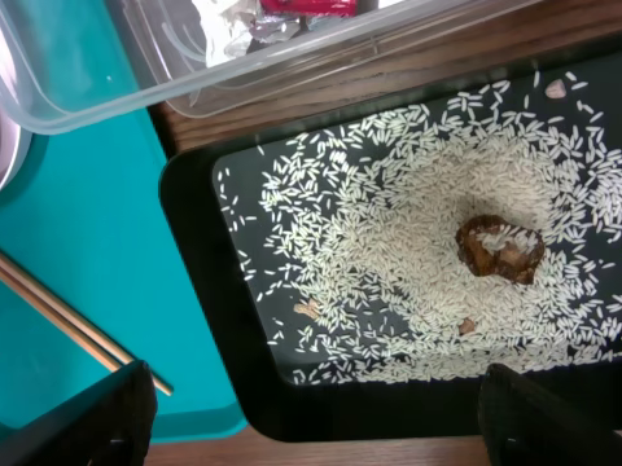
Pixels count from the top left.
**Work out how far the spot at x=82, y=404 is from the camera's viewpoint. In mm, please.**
Roughly 71 mm.

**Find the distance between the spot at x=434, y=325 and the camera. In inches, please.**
Depth: 10.0 in.

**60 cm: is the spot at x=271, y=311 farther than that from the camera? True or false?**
false

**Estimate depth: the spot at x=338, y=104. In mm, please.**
Maybe 224 mm.

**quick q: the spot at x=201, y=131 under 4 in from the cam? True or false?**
false

